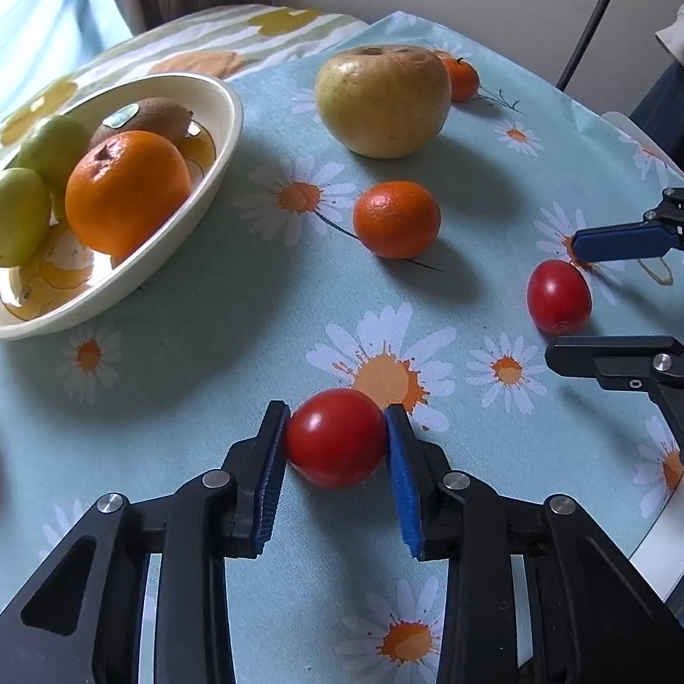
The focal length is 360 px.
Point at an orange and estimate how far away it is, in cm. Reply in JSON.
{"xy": [130, 182], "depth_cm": 11.5}
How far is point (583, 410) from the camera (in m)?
0.125
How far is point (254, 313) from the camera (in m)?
0.144
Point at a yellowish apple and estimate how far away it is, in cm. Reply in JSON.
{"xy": [383, 100], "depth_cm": 13.8}
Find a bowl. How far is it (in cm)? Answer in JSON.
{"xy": [215, 105], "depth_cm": 17.0}
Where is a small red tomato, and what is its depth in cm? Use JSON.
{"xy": [334, 437], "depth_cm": 9.8}
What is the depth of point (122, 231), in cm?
12.0
